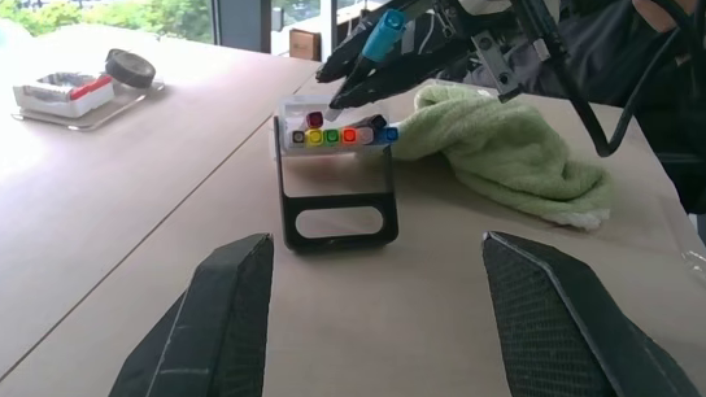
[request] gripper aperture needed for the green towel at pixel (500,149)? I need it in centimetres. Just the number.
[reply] 7.7
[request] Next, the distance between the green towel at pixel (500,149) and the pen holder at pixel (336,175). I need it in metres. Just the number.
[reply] 0.128
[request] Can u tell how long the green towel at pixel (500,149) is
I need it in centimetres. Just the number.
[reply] 16.2
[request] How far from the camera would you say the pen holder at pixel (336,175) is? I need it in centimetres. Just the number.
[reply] 41.1
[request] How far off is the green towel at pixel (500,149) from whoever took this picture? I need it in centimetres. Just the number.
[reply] 39.6
